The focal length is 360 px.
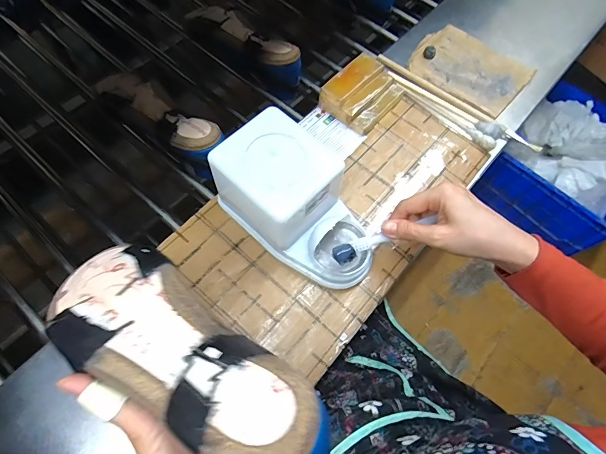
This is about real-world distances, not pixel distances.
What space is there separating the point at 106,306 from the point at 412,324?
1.112 meters

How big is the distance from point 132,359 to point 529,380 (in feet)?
4.340

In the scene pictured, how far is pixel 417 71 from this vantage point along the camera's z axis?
0.565 meters

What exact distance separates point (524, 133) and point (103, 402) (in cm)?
127.2

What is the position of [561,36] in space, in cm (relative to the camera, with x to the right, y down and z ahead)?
(44.2, -32.6, 62.1)

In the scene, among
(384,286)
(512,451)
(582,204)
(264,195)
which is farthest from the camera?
(582,204)

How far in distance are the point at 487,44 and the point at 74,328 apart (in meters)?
0.710

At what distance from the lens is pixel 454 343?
1.153 meters

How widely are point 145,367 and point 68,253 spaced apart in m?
0.675

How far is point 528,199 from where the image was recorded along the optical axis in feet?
3.803

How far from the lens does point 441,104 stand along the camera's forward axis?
53.6 centimetres

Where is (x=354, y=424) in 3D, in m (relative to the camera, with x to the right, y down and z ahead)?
(0.051, 0.194, 0.357)

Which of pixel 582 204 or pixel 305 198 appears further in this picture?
pixel 582 204

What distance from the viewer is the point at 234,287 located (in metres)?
0.409

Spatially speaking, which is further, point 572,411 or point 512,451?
point 572,411

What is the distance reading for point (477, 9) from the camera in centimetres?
65.4

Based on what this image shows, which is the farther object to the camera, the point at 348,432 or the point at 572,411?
the point at 572,411

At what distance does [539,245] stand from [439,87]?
12.82 inches

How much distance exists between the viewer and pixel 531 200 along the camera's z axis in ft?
3.790

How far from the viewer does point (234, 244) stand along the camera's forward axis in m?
0.430

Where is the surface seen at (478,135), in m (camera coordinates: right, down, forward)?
(0.244, -0.127, 0.504)

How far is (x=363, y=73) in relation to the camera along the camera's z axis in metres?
0.504

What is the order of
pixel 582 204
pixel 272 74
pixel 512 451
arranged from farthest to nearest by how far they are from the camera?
pixel 582 204
pixel 272 74
pixel 512 451
